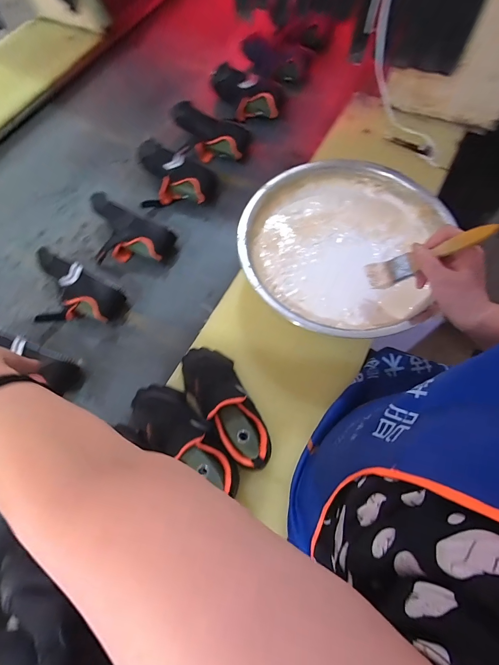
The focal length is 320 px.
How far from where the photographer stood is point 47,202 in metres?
0.76

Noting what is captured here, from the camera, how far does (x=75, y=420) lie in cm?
26.4

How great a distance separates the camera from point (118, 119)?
3.342ft

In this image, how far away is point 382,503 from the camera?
22.5 cm

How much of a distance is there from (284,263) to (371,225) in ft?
0.57

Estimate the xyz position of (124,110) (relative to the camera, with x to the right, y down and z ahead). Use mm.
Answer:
(-392, -695, 1011)

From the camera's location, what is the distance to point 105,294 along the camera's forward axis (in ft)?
1.94

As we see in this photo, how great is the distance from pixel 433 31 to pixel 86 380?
106.6 centimetres

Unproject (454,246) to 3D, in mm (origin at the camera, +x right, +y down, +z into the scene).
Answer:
(250, -105, 394)

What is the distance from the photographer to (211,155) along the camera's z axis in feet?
2.58

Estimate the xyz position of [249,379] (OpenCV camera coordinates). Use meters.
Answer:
(0.000, 0.077, 0.535)

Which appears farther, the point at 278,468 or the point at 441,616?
the point at 278,468

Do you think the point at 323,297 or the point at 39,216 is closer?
the point at 323,297

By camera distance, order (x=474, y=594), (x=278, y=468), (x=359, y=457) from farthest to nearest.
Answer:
1. (x=278, y=468)
2. (x=359, y=457)
3. (x=474, y=594)

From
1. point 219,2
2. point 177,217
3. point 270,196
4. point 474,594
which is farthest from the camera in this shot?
point 219,2

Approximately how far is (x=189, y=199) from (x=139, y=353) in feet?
1.21

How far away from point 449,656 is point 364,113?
936 millimetres

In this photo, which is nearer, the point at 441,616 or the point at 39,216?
the point at 441,616

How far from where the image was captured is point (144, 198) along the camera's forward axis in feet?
2.48

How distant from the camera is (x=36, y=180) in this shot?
756mm

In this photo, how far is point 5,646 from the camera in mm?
310

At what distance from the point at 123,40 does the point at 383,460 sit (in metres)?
1.29

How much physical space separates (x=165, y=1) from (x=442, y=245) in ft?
3.21
